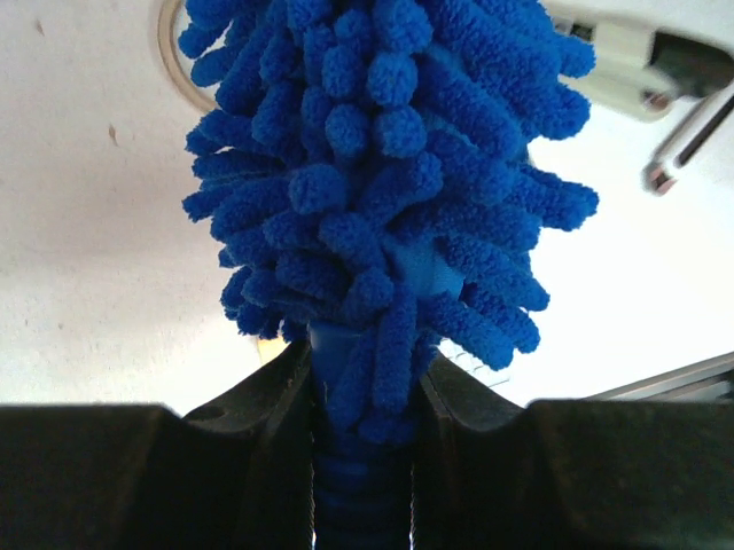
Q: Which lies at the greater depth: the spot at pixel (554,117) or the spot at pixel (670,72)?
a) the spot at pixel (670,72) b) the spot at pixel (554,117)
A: a) the spot at pixel (670,72)
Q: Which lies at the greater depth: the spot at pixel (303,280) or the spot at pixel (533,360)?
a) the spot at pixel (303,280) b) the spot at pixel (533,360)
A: b) the spot at pixel (533,360)
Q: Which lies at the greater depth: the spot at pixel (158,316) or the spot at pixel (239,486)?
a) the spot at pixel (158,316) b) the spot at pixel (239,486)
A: a) the spot at pixel (158,316)
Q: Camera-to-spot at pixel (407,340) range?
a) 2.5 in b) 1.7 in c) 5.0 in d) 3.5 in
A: d) 3.5 in
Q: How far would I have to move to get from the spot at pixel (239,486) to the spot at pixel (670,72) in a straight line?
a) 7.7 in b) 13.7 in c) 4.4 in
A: b) 13.7 in
